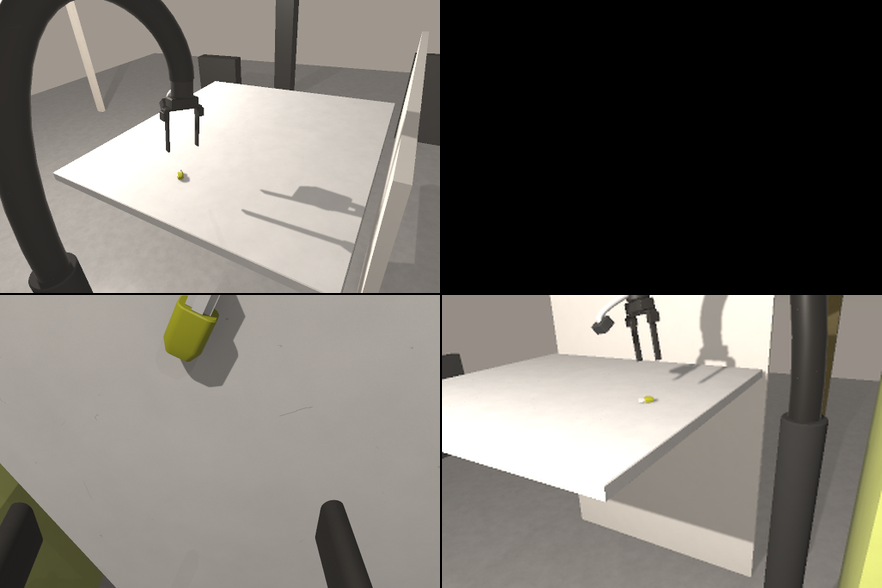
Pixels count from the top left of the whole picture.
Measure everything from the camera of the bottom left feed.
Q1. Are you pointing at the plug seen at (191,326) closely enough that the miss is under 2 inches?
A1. yes

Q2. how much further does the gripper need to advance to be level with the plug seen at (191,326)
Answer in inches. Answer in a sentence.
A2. Along the tool axis, the plug seen at (191,326) sits beyond the tool tip by 3.4 inches.

